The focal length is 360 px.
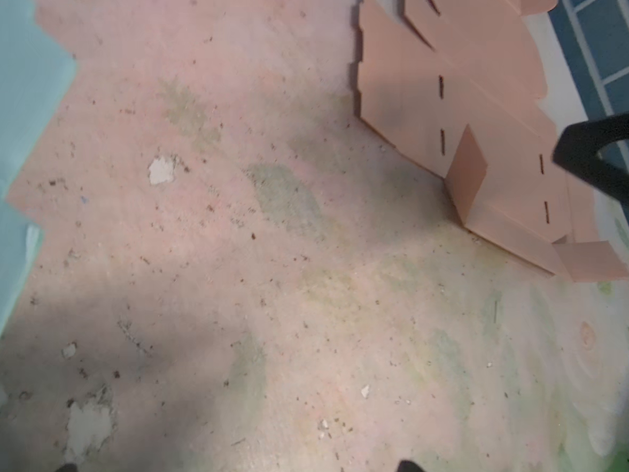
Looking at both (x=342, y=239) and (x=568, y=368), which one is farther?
(x=568, y=368)

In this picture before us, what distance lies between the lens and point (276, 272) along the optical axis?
167mm

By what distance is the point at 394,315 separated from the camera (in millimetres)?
212

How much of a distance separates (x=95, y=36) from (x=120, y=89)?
22mm

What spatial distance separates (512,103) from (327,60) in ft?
0.748

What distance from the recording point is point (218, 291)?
0.475 feet

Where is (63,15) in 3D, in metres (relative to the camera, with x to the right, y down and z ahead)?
(-0.099, -0.082, 0.132)

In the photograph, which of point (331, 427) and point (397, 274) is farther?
point (397, 274)

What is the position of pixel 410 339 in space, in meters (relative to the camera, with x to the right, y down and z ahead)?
(0.052, 0.056, 0.216)

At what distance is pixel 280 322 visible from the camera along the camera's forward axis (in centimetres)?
16.1

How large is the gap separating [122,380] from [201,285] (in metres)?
0.045

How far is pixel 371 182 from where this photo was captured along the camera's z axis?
230 mm

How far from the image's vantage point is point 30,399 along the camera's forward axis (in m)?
0.092

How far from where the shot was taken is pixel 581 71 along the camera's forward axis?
57.8 cm

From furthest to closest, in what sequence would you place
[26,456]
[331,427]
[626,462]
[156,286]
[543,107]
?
[543,107] > [626,462] > [331,427] > [156,286] > [26,456]

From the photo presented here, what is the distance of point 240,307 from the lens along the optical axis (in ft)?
0.492

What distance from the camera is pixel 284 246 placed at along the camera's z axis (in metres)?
0.174

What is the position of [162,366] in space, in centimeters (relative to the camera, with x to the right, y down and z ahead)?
(-5.6, 4.6, 12.2)

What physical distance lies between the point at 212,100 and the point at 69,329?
0.114 metres

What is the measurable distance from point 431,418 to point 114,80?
0.224 metres

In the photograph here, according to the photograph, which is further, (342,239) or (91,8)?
(342,239)

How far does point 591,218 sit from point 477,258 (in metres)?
0.218

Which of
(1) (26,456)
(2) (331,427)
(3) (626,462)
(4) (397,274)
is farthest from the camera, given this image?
(3) (626,462)
